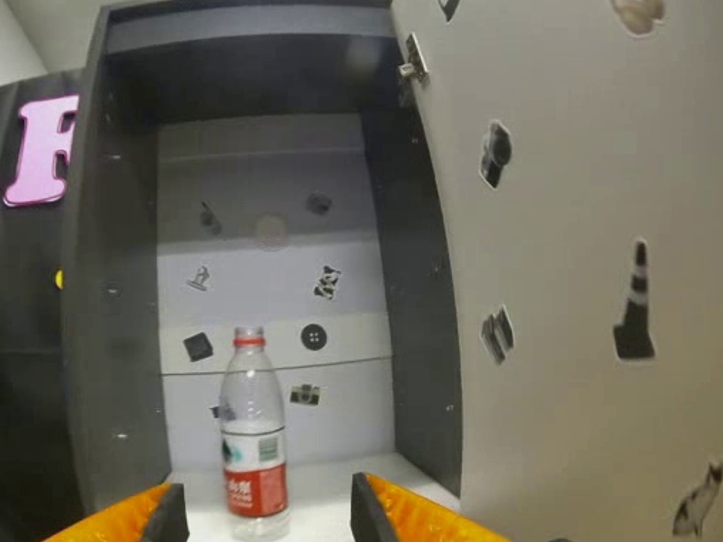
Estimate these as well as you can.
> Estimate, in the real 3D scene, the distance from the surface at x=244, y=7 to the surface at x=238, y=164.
approximately 30.9 cm
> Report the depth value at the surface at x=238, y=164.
approximately 70.9 cm
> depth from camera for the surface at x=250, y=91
approximately 61.8 cm
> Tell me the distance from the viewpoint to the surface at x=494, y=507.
approximately 35.3 cm
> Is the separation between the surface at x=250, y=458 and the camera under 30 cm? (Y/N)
N
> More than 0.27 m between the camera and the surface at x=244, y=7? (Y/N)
Y
